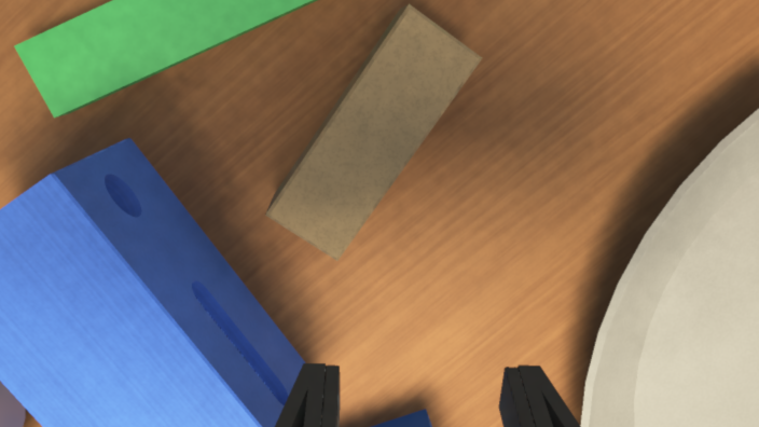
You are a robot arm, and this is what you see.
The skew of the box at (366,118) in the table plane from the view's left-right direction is 55 deg.
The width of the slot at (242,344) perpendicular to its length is 0.009 m.
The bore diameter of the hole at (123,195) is 0.012 m.
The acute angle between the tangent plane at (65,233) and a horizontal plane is 0 deg.
